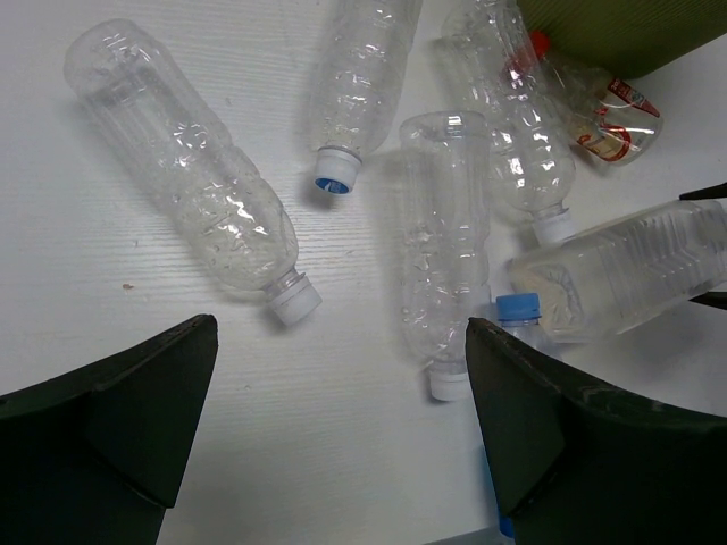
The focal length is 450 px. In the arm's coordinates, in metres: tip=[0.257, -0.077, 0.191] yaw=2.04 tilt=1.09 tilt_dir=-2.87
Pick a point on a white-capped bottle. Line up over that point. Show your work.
White-capped bottle: at (443, 144)
Spot straight below the gripper: (260, 341)
Error right in the picture ≈ 0.109 m
Error up in the picture ≈ 0.134 m
Picture right, in the arm's axes = (cos(yaw), sin(yaw)) = (cos(2.04), sin(2.04)) = (-0.452, 0.892)
Picture up, in the arm's axes = (-sin(yaw), cos(yaw)) = (-0.892, -0.452)
Move = error right × picture right + error up × picture up = 0.109 × (-0.452, 0.892) + 0.134 × (-0.892, -0.452) = (-0.169, 0.037) m
Target = tip + move = (0.257, -0.077) + (-0.169, 0.037) = (0.088, -0.040) m
Distance to move = √((-0.169)² + 0.037²) = 0.173 m
Lined up before moving (within 0.02 m)? 0.173 ≥ 0.02, so no
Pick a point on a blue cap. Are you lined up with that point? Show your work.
Blue cap: at (516, 307)
Spot straight below the gripper: (260, 341)
Error right in the picture ≈ 0.185 m
Error up in the picture ≈ 0.027 m
Picture right, in the arm's axes = (cos(yaw), sin(yaw)) = (cos(2.04), sin(2.04)) = (-0.452, 0.892)
Picture up, in the arm's axes = (-sin(yaw), cos(yaw)) = (-0.892, -0.452)
Move = error right × picture right + error up × picture up = 0.185 × (-0.452, 0.892) + 0.027 × (-0.892, -0.452) = (-0.108, 0.153) m
Target = tip + move = (0.257, -0.077) + (-0.108, 0.153) = (0.149, 0.076) m
Distance to move = √((-0.108)² + 0.153²) = 0.187 m
Lined up (within 0.02 m)? 0.187 ≥ 0.02, so no
